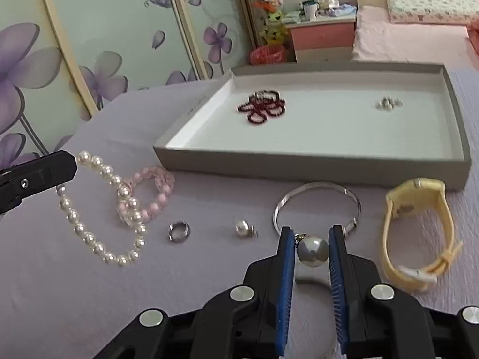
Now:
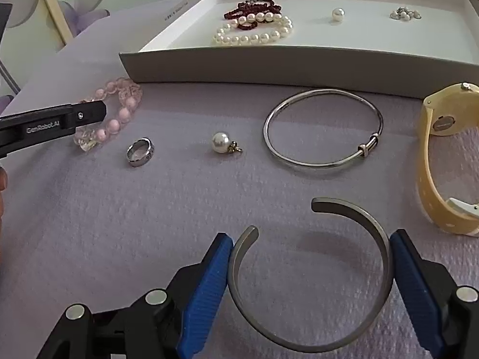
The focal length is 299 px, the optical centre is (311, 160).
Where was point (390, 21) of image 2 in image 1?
[375, 112]
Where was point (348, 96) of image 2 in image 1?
[335, 188]
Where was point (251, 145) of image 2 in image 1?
[264, 229]
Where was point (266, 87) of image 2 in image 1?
[274, 181]
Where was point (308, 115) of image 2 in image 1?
[306, 206]
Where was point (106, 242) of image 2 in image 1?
[157, 298]
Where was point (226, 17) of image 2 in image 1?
[239, 110]
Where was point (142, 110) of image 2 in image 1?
[176, 195]
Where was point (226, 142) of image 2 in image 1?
[246, 228]
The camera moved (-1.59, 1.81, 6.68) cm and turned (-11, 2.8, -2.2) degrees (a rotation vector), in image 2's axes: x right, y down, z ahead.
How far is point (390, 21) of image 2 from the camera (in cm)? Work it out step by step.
Same point in image 1: (375, 112)
Lens distortion: too large to triangulate
Depth ≈ 26.7 cm
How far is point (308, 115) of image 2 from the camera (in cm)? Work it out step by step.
Same point in image 1: (306, 206)
Lens distortion: small
With the camera's turn undone = (306, 206) rotated by (11, -2.8, 2.2) degrees = (291, 148)
Shift in y = 148 − 115 = 33 px
Pixels from centre = 148 − 160 = -12 px
Depth = (focal length × move down − pixels from centre × move ahead) / shift = (299 × 1.81 − (-12) × 6.68) / 33 = (541.19 − (-80.16)) / 33 = 621.35 / 33 = 18.8 cm
